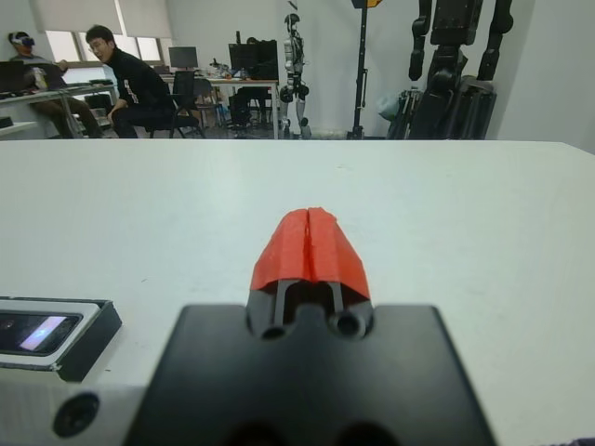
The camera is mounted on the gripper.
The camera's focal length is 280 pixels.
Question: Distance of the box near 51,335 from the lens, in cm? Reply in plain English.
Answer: Measured from the camera, the box near 51,335 is 14.3 cm away.

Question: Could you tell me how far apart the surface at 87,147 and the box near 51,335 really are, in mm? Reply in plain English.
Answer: The Euclidean distance from the surface at 87,147 to the box near 51,335 measures 604 mm.

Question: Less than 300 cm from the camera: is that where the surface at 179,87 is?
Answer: yes

